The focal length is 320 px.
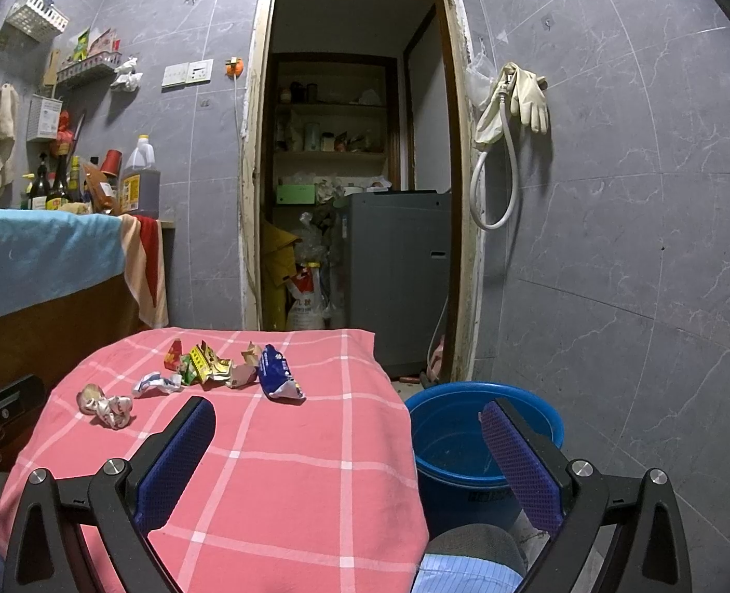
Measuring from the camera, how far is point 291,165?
203.2cm

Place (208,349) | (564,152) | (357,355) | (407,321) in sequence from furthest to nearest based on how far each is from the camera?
(407,321) > (564,152) > (357,355) > (208,349)

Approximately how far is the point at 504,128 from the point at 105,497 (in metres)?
1.05

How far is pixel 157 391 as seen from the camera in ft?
1.07

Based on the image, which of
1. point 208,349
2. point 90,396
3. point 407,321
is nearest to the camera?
point 90,396

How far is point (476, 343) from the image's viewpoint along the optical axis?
108.0cm

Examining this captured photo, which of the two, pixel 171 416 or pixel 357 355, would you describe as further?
pixel 357 355

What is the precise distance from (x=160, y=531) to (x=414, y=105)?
7.492 feet

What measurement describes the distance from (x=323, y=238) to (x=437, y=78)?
1.18m

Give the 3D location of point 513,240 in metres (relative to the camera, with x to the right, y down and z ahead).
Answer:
(0.496, -0.187, 0.973)

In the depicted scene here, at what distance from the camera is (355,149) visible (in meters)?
2.10

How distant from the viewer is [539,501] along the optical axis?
6.3cm

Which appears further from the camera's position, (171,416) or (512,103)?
(512,103)

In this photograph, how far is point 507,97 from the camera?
758mm

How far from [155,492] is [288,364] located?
0.42 metres

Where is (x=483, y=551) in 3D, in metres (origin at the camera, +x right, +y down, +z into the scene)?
(0.099, 0.199, 0.179)

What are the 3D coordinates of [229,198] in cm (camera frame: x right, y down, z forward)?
(-39.2, -29.1, 84.0)

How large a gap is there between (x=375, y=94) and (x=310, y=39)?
648 millimetres

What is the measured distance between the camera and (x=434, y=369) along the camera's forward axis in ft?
4.59

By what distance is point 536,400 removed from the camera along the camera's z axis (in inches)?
18.78

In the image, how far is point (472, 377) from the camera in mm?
1107

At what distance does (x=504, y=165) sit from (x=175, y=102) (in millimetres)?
1079
